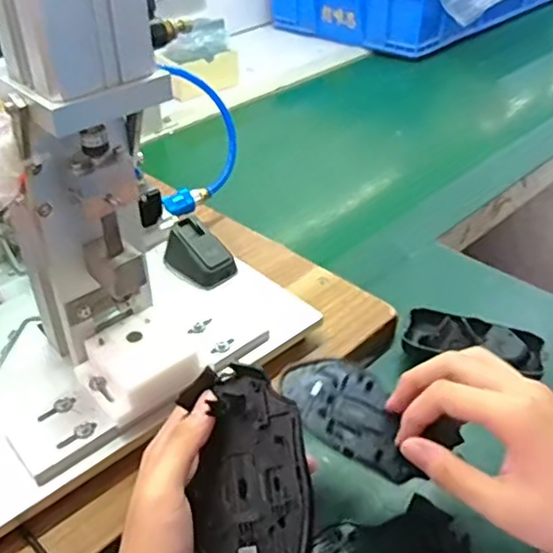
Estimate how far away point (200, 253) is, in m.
0.55
